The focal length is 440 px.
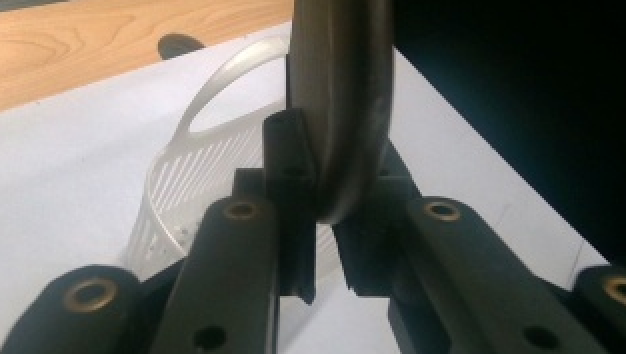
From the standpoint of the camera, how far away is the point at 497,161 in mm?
511

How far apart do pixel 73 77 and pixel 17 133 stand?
3.08 inches

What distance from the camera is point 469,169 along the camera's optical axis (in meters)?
0.47

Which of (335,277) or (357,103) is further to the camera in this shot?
(335,277)

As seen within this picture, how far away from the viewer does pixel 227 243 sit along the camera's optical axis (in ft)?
0.23

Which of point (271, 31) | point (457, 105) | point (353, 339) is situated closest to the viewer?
point (353, 339)

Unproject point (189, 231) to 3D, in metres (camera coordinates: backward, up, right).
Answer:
(-0.278, -0.035, -0.081)

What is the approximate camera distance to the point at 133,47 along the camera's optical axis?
1.187 feet

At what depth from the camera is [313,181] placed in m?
0.09

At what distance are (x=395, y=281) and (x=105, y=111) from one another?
0.27 metres

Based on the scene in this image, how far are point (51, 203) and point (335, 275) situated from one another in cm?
19.2

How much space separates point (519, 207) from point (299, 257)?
0.45m

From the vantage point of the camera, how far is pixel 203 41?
0.41 m

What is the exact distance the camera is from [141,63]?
356 mm

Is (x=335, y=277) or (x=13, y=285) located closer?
(x=13, y=285)

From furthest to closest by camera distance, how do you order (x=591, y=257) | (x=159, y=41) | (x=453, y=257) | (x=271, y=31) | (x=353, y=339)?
(x=591, y=257), (x=271, y=31), (x=159, y=41), (x=353, y=339), (x=453, y=257)

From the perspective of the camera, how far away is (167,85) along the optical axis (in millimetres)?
334

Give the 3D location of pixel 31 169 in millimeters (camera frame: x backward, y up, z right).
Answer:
(-249, 5, -168)

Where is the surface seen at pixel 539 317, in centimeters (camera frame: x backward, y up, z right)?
(-5.7, -1.8, 2.9)

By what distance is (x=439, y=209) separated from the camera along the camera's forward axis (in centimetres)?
8.3

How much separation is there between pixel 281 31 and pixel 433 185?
0.21 meters

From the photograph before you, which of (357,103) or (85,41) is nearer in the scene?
(357,103)
